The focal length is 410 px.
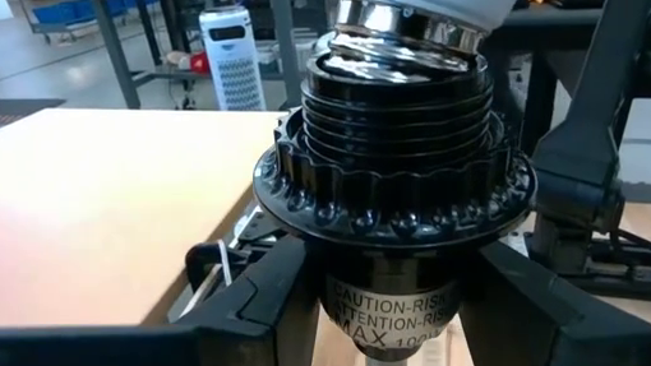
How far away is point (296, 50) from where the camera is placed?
2.369m

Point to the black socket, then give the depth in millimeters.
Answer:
[397, 172], 68 millimeters

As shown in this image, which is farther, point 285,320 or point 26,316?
point 26,316

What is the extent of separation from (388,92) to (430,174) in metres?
0.015

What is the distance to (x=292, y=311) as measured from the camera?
2.70 inches

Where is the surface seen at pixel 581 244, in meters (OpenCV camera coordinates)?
(0.257, 0.062, 0.401)

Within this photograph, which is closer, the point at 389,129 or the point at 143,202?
the point at 389,129

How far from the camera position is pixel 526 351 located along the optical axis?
0.065 meters

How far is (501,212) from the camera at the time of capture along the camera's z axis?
0.072 m

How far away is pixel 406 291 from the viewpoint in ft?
0.261

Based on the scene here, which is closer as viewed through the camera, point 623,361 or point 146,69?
point 623,361

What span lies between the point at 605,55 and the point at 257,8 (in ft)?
8.032

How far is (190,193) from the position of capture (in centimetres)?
68.2

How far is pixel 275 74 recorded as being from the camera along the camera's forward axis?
95.26 inches

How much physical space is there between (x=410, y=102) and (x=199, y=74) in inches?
109.48

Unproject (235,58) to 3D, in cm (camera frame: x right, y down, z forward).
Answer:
(-30.5, -42.8, 141.4)

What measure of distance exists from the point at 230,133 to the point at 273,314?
83.7 centimetres

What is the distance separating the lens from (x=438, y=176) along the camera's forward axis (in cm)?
6.8
